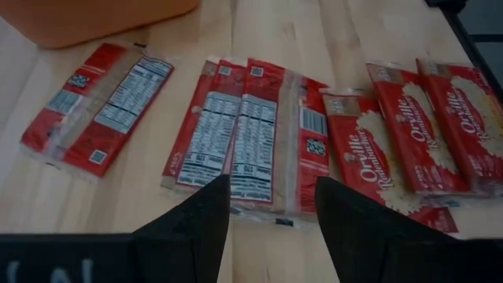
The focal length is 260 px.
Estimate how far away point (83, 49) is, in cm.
34.5
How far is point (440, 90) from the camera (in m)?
0.294
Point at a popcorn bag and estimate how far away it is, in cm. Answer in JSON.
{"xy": [79, 130], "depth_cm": 27.2}
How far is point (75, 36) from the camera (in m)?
0.334
